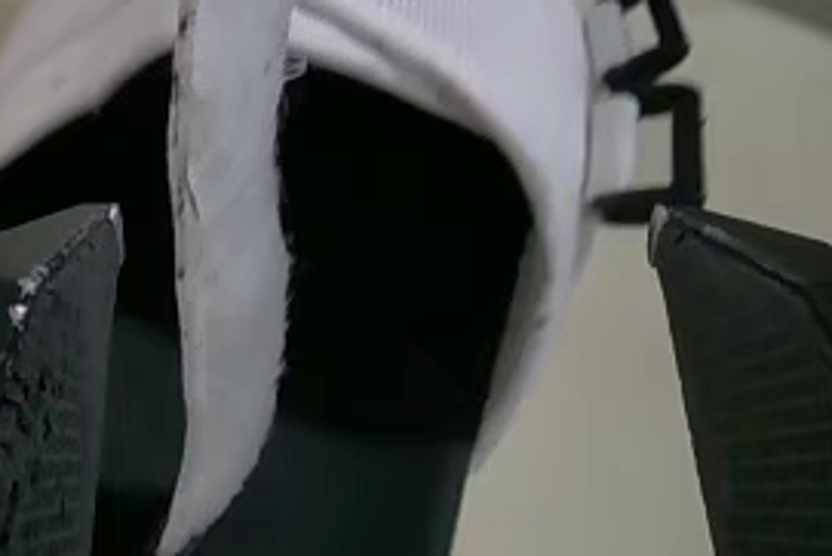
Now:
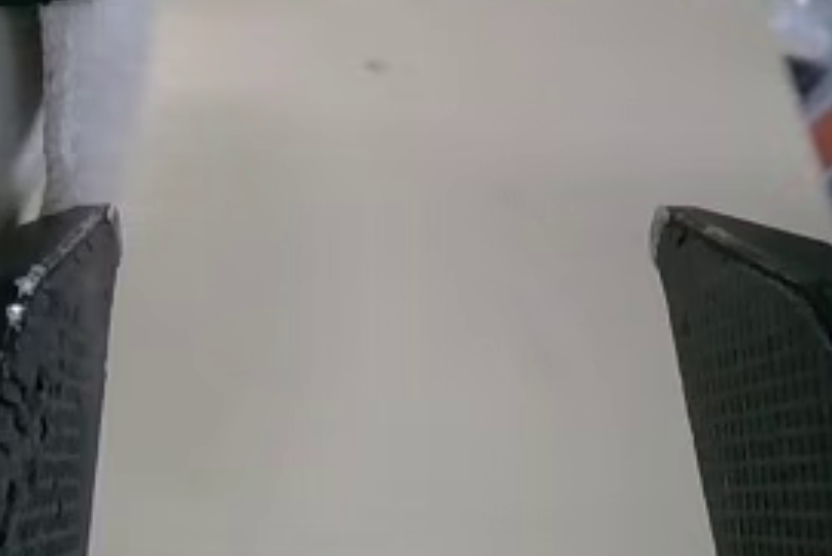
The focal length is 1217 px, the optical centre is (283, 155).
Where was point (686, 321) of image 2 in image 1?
on the gripper
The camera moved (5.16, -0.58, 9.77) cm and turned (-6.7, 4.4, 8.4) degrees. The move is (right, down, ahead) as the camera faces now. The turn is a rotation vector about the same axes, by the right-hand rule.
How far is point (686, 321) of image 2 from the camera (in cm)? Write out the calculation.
Match in image 1: it moves with the camera, so can't triangulate
Estimated depth ≈ 10.5 cm
